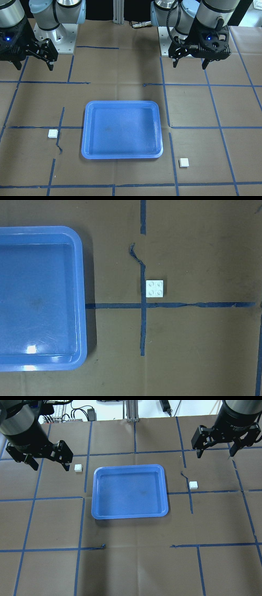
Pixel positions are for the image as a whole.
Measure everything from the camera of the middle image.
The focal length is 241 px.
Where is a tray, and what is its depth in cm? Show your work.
Location: (21, 300)
Endpoints: (21, 226), (25, 371)
Size in the image = sqrt((25 - 21)^2 + (371 - 226)^2) = 145 px
True size: about 26.5 cm
Distance = focal length * true size / size in the image = 241 * 26.5 / 145 = 44.0 cm
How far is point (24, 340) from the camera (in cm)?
48.5
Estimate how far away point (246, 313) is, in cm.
48.0
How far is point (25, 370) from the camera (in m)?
0.460
